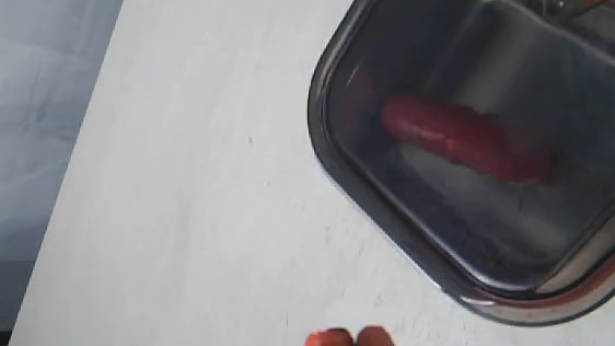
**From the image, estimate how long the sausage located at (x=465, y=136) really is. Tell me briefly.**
A ruler laid along the sausage located at (x=465, y=136) would read about 9.3 centimeters.

